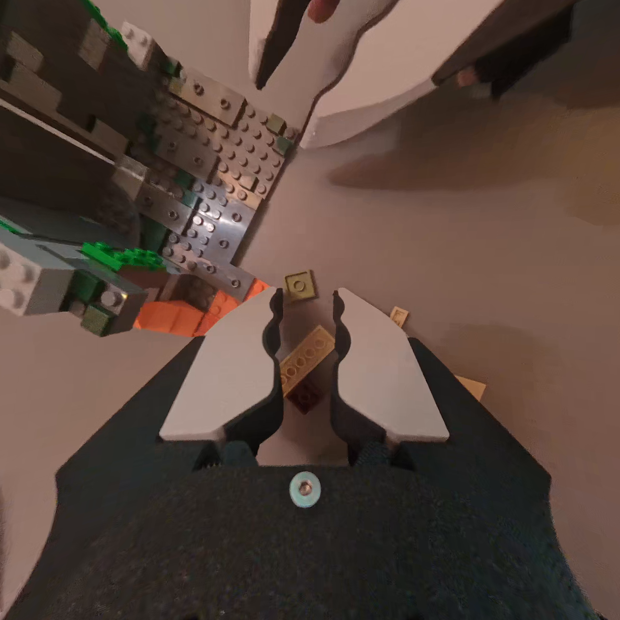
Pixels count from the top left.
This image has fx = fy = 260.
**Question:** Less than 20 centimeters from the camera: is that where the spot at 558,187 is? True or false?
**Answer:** true

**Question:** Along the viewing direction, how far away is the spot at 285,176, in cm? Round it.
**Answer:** 15 centimeters

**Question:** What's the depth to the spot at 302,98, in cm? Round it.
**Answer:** 14 centimeters

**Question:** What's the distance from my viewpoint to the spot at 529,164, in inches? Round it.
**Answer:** 5 inches

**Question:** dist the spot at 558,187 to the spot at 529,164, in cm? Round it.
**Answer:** 2 centimeters

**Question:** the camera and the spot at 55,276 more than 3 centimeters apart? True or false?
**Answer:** true

